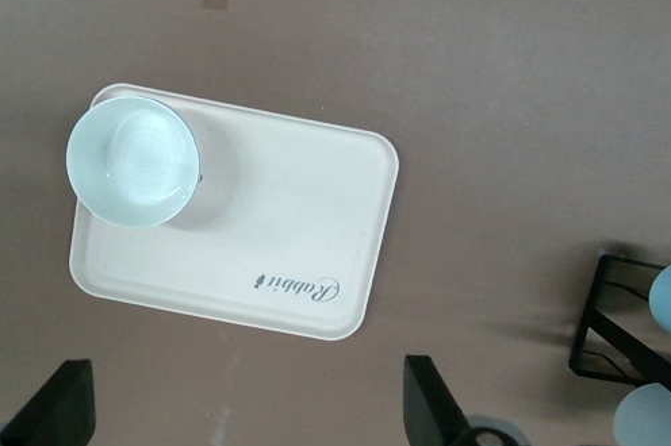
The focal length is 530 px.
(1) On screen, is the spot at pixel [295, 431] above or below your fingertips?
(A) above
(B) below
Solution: (B) below
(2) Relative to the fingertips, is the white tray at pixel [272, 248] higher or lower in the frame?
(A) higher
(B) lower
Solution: (A) higher
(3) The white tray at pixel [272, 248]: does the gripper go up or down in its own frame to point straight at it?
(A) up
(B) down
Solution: (B) down
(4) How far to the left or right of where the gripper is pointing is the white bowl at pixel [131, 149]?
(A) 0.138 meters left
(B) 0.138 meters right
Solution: (A) 0.138 meters left
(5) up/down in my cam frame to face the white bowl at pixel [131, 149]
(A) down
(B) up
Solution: (B) up
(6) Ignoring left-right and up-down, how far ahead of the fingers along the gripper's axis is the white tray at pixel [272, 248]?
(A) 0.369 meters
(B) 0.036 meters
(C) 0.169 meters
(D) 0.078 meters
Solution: (A) 0.369 meters
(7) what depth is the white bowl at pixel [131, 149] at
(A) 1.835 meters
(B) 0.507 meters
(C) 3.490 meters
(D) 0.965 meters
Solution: (B) 0.507 meters
